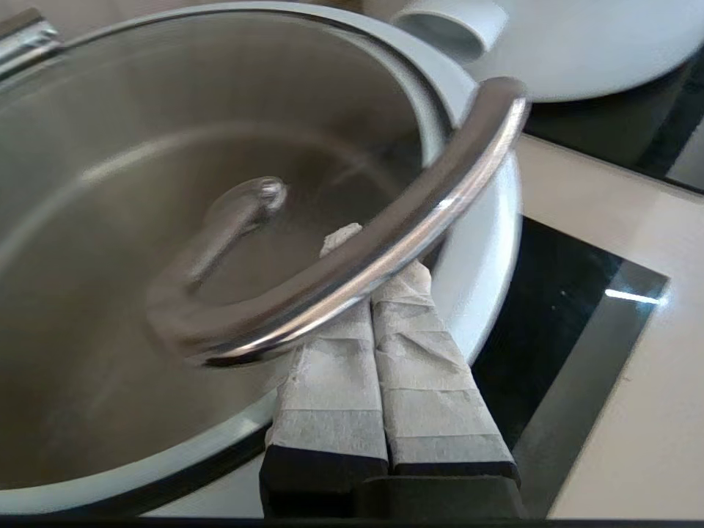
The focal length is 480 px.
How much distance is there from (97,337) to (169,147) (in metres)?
0.147

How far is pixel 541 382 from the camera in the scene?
0.904 ft

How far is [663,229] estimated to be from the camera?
1.090ft

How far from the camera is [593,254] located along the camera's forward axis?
0.324 metres

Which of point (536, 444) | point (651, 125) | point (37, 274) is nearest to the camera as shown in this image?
point (536, 444)

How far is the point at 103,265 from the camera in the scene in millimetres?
319

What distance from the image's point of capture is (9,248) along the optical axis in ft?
0.981

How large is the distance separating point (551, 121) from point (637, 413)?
0.808ft

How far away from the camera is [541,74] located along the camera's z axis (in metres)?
0.389

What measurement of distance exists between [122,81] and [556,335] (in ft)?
1.089

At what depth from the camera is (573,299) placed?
30.5 cm

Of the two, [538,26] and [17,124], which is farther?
[538,26]

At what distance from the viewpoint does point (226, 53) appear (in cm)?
31.5

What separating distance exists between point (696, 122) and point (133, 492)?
45.9 centimetres

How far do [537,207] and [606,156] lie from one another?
0.078 m

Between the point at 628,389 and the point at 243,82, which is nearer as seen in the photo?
the point at 628,389

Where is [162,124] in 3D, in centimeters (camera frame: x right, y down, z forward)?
(-14.0, -10.3, 34.3)

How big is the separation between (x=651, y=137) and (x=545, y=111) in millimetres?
81

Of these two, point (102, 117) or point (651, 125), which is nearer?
point (102, 117)

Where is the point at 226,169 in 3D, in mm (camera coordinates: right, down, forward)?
(-91, -68, 340)

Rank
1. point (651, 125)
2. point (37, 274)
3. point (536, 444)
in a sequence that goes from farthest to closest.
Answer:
point (651, 125), point (37, 274), point (536, 444)

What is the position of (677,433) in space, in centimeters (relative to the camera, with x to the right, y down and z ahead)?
(16.9, 8.8, 25.4)

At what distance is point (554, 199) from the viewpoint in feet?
1.171
